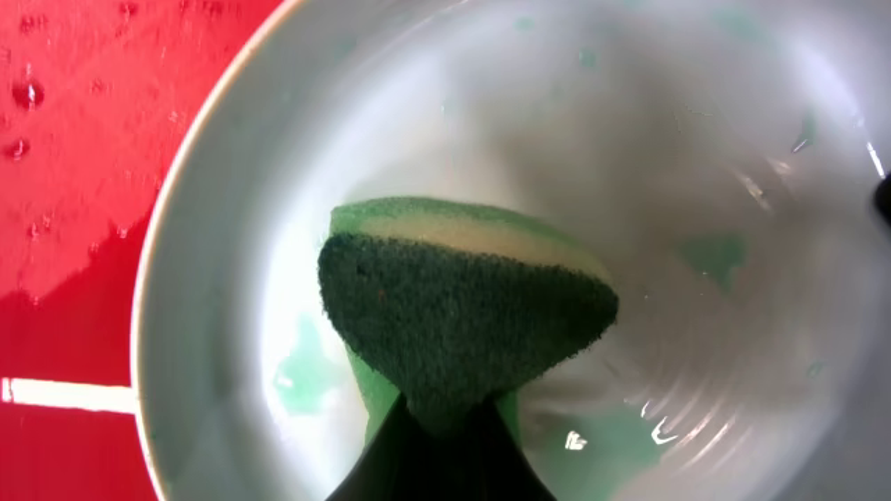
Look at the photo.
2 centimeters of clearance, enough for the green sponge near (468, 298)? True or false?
False
